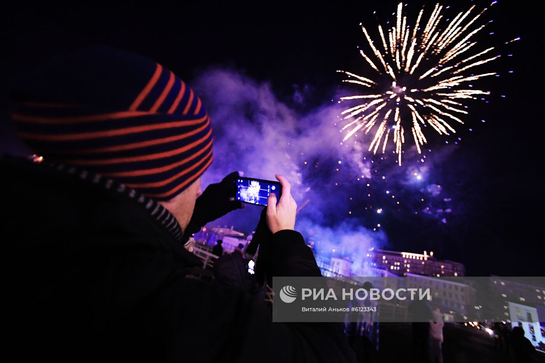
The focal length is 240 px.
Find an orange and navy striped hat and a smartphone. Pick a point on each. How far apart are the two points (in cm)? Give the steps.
Orange and navy striped hat: at (116, 119), depth ≈ 23.3 cm
Smartphone: at (257, 190), depth ≈ 70.1 cm
Gap across the image ≈ 13.5 cm
Depth gap = 70.1 − 23.3 = 46.8 cm
Straight-line distance = √(gap across the image² + depth gap²) = √(13.5² + 46.8²) = 48.7 cm
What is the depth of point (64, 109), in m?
0.221
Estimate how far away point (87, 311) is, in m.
0.186
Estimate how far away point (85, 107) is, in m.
0.226
